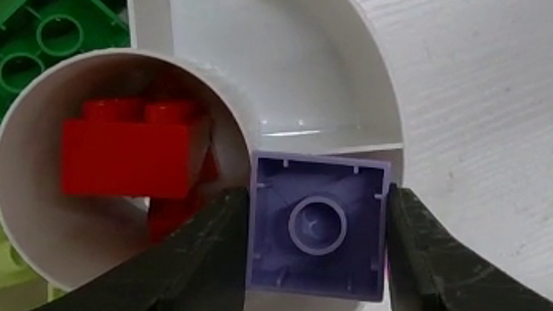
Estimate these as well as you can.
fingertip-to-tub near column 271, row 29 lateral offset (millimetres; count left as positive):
+22
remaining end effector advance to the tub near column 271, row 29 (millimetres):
114
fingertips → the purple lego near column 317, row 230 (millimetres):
7
